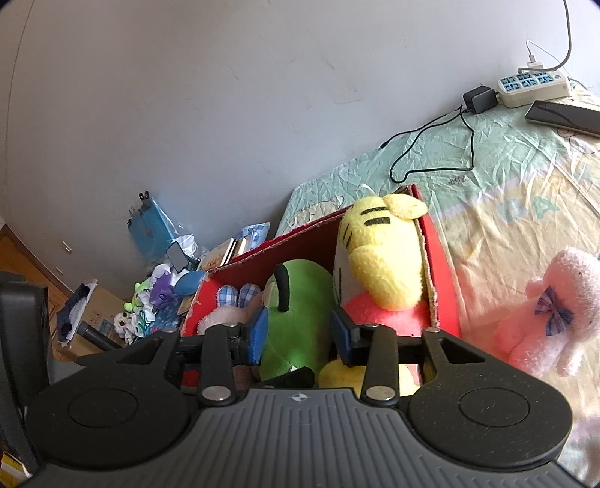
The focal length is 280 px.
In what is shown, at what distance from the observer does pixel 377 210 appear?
0.186 metres

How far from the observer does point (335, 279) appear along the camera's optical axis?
0.217 m

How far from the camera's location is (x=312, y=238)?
0.292 metres

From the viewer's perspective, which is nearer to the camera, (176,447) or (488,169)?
(176,447)

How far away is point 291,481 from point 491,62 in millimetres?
697

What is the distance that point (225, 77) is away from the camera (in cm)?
55.7

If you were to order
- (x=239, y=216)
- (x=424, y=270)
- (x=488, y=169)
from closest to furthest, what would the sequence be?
(x=424, y=270) → (x=488, y=169) → (x=239, y=216)

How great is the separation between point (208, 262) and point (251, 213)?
20.4cm

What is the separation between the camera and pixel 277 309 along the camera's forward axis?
21.7 centimetres

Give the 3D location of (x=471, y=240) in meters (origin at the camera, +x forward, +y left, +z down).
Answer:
(0.295, -0.205, -0.004)

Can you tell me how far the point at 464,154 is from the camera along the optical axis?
0.401 metres

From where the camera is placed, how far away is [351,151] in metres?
0.638

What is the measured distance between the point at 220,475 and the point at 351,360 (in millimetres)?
71

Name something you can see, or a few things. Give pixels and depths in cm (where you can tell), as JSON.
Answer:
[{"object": "power strip", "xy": [533, 85]}, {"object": "dark phone", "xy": [563, 116]}, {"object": "pink plush", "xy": [551, 312]}, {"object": "green plush", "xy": [296, 308], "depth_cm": 21.7}, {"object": "red cardboard box", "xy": [441, 259]}, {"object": "yellow tiger plush", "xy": [383, 255], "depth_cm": 15.2}]

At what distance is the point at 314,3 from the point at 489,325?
2.025 feet

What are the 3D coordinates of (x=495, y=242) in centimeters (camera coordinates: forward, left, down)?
(26.9, -22.4, -0.1)

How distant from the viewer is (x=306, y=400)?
55 millimetres

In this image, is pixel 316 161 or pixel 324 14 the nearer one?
pixel 324 14
